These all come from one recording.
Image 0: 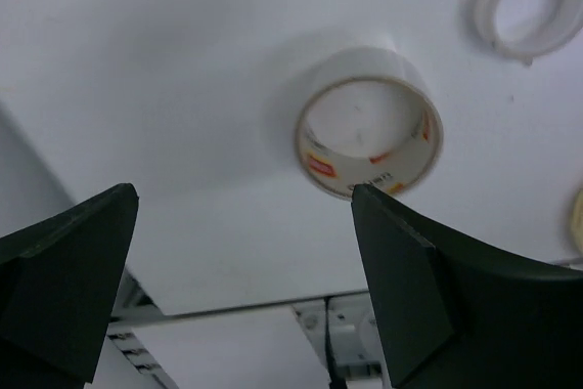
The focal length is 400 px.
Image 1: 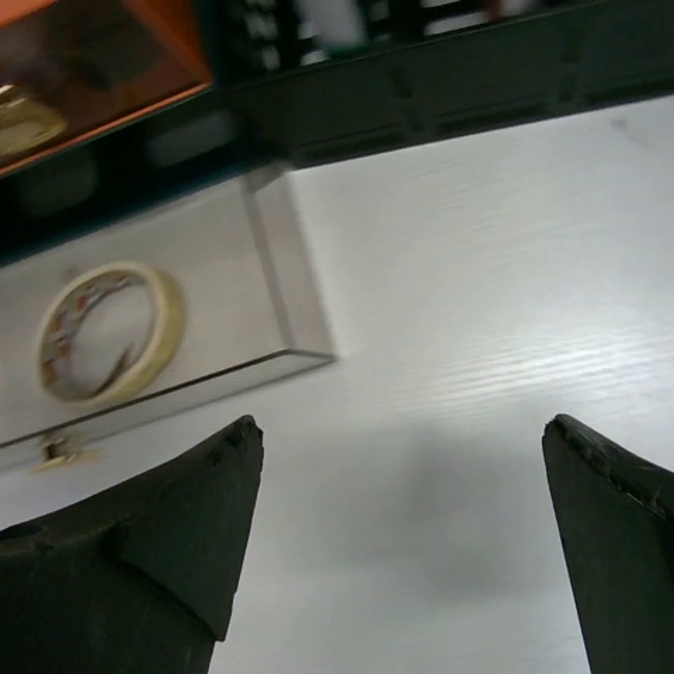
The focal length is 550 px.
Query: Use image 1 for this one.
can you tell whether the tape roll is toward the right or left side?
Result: Left
